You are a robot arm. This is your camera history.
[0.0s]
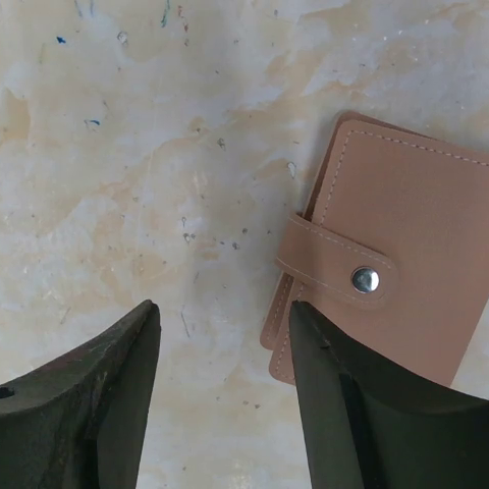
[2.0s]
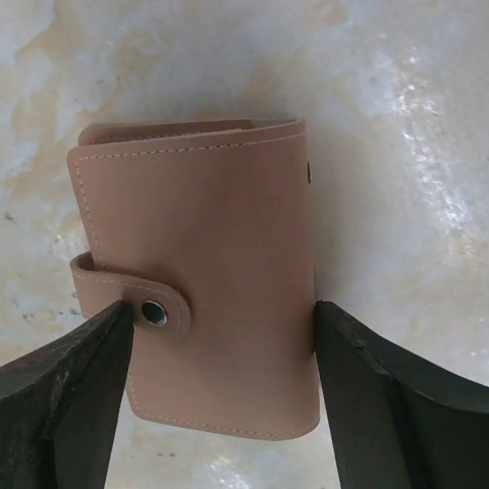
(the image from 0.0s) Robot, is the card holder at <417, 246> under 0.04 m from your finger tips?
no
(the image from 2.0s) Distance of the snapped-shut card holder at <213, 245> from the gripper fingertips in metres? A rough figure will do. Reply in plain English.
0.03 m, roughly.
